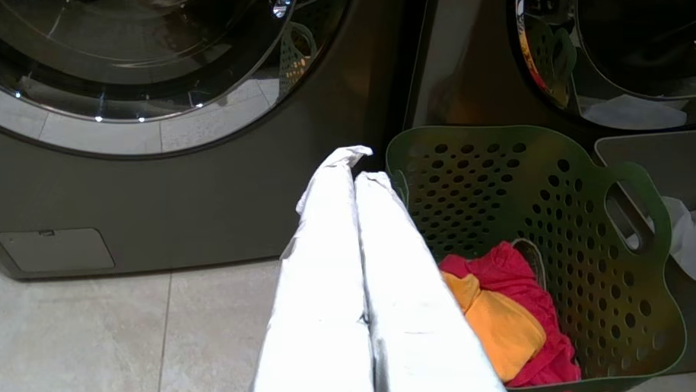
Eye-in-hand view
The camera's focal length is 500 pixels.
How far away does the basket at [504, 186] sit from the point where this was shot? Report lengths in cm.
80.1 cm

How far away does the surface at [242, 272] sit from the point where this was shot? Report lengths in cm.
87.2 cm

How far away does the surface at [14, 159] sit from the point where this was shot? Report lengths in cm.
62.4 cm

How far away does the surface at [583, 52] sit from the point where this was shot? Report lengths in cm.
64.2 cm

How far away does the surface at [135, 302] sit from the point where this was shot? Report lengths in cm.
81.3 cm

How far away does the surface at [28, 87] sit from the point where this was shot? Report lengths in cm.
57.5 cm

